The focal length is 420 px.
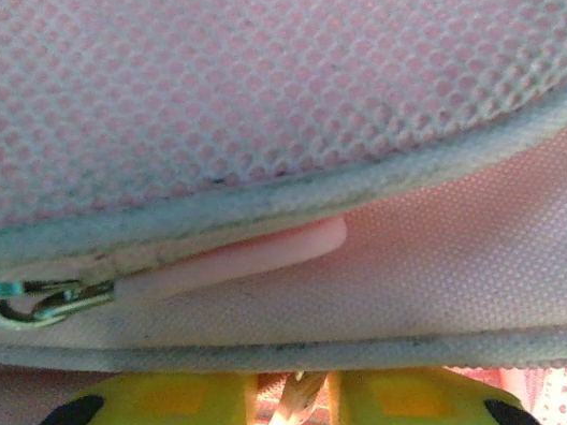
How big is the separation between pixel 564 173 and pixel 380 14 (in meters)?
0.037

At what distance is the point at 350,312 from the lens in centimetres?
6.4

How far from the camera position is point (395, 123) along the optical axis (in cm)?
5.7

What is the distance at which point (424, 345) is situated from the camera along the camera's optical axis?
0.064 m

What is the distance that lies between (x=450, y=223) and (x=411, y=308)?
0.015m

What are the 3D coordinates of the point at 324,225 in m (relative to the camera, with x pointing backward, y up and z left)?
(-0.061, -0.002, -0.006)

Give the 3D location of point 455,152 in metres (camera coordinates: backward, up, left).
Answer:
(-0.056, 0.008, -0.023)

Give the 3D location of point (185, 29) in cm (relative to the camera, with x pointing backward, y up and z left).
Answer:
(-6.1, 2.7, 1.4)

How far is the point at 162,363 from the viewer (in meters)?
0.067

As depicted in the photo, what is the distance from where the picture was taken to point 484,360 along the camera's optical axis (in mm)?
63

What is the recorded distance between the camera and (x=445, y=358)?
0.063 meters

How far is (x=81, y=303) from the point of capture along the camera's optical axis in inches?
2.46

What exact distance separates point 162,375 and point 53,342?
18 millimetres

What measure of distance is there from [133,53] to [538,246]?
6.6cm

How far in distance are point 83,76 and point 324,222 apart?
0.041 meters

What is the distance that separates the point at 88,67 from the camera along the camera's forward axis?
6.0 centimetres

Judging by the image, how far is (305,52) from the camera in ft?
0.196

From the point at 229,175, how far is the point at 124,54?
0.024 m
